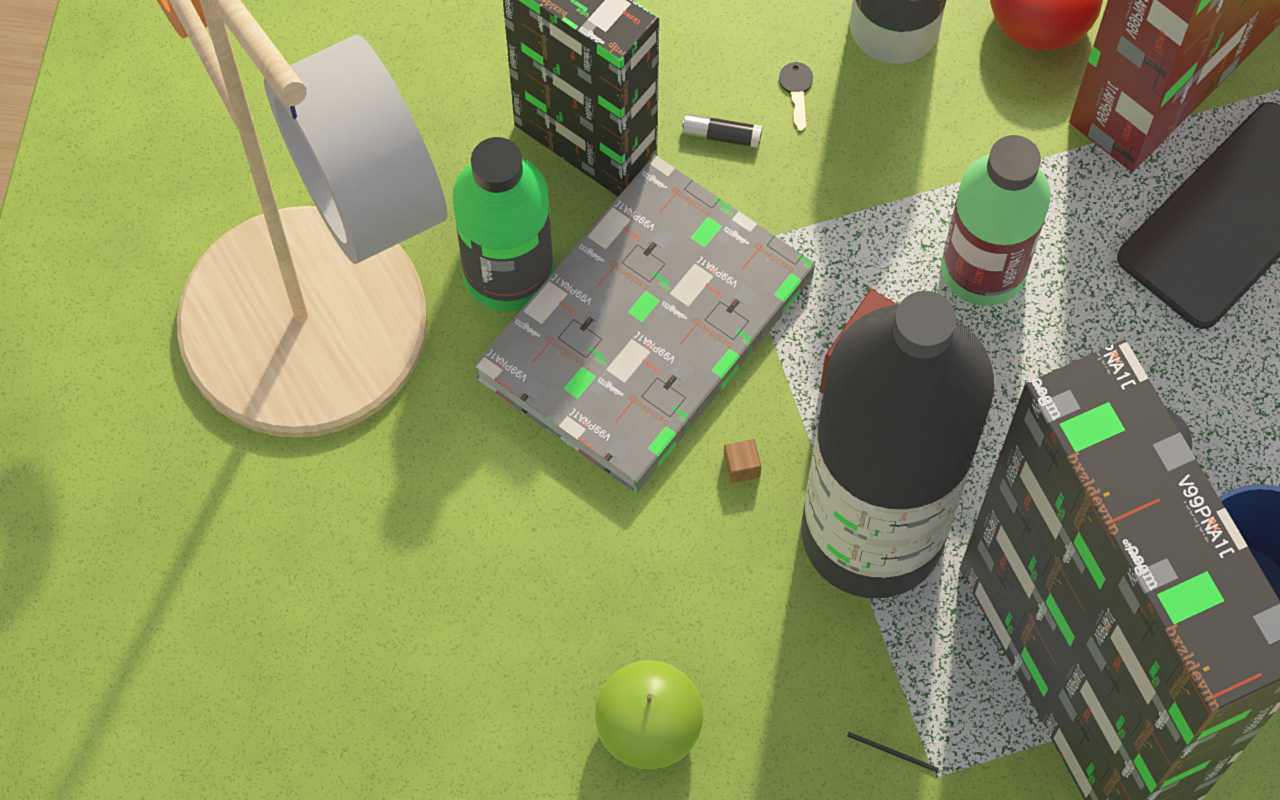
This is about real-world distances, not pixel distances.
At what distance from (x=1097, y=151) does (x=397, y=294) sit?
1.513 feet

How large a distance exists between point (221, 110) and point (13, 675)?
39.5cm

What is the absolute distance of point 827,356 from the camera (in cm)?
154.8

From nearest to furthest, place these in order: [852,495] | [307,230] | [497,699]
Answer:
[852,495]
[497,699]
[307,230]

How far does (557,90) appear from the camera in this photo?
1583 mm

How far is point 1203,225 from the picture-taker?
5.370 feet

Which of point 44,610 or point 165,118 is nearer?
point 44,610

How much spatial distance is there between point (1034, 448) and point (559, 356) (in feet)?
1.219

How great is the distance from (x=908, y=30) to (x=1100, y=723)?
1.601ft

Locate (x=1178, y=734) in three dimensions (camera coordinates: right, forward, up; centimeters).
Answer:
(26.9, 128.7, -16.7)

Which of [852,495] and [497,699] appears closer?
[852,495]

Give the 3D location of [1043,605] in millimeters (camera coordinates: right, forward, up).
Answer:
(222, 1419, -113)

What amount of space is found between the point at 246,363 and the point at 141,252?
112 mm

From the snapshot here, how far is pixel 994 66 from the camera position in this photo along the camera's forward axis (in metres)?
1.691

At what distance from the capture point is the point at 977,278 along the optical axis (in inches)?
62.63

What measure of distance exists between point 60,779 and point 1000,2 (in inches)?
29.92

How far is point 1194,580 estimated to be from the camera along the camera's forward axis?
1250 millimetres

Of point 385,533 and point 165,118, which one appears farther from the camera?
point 165,118

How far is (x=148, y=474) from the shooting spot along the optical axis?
5.185 ft

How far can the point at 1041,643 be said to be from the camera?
1453mm

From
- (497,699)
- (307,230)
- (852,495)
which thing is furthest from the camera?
(307,230)

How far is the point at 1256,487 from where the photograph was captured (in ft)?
4.829

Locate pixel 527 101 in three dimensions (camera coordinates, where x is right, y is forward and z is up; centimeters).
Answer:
(-7.1, 162.7, 18.9)
